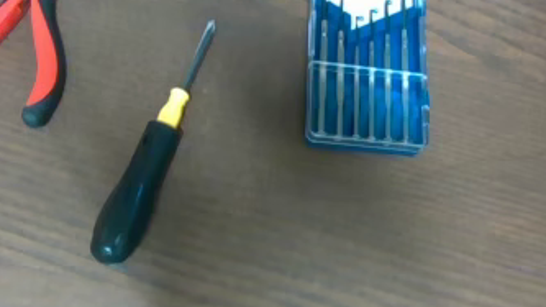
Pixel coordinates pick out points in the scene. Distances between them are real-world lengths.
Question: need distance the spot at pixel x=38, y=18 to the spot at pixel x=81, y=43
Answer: Approximately 0.025 m

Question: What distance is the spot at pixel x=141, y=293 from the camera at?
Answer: Approximately 0.267 m

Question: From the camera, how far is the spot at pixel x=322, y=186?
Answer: Approximately 0.299 m

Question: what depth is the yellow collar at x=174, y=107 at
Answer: Approximately 0.289 m

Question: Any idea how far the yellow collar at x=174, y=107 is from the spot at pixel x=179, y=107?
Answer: Approximately 0.003 m

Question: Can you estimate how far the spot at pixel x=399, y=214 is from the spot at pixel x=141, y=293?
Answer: Approximately 0.146 m

